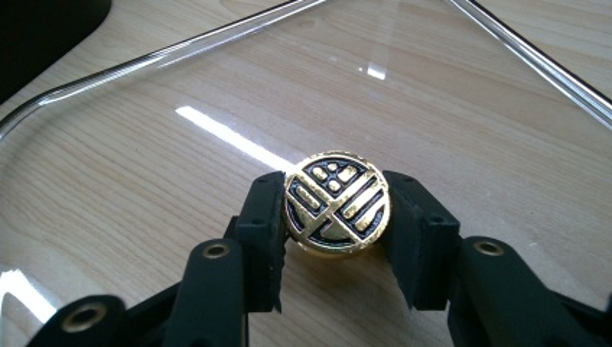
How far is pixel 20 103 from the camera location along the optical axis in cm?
16.7

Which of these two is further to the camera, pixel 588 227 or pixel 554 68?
pixel 554 68

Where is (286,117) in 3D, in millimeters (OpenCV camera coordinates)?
(-9, -26, 146)

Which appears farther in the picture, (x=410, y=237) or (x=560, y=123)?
(x=560, y=123)

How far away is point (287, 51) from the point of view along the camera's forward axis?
16.7 cm

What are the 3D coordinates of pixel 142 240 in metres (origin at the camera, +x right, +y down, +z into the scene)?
(-0.064, 0.027, 0.123)

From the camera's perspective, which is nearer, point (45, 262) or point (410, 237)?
point (410, 237)

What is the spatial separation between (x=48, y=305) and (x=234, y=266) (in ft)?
0.329

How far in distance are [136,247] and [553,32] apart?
0.713 ft

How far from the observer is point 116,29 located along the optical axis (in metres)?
0.191

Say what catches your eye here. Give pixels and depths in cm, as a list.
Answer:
- round gold-and-black token [337,207]: 8.7 cm

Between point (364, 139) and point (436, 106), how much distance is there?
0.123ft

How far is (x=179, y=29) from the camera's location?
186mm

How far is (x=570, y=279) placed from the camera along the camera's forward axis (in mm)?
102

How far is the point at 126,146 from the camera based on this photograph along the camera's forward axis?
5.76 inches

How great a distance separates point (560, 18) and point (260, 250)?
194 millimetres

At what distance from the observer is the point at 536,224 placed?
0.112 meters

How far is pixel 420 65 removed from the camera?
6.05 inches
